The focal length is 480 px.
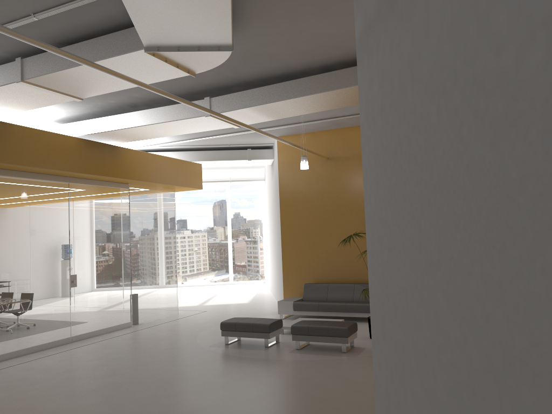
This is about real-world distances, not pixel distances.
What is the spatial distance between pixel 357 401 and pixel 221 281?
1497 cm

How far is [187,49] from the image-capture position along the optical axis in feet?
18.0

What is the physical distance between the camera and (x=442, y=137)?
103 inches

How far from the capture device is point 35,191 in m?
8.91

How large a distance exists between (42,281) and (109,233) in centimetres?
191

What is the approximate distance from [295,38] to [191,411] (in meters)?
4.76

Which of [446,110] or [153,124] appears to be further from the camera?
[153,124]

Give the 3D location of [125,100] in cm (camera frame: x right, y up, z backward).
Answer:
(-275, 194, -871)

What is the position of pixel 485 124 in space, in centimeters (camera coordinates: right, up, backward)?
(95, 38, -217)

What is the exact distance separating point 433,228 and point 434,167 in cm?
35

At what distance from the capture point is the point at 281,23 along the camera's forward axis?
5831mm

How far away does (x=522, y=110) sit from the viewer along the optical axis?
1892mm

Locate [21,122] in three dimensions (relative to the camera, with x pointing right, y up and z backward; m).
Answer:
(-5.10, 1.69, -9.57)

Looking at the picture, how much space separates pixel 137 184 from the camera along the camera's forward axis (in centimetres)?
1124

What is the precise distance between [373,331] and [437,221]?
1.70 meters

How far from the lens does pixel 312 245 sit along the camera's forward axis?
11880 mm

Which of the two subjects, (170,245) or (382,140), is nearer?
(382,140)

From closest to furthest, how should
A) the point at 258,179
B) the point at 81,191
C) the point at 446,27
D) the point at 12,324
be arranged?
the point at 446,27, the point at 12,324, the point at 81,191, the point at 258,179

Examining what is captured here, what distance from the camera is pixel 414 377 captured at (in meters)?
3.17

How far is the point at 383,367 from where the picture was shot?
12.6ft

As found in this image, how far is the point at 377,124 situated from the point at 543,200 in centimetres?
212

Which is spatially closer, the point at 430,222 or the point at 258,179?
the point at 430,222

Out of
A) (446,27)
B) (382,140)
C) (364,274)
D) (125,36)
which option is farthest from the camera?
(364,274)
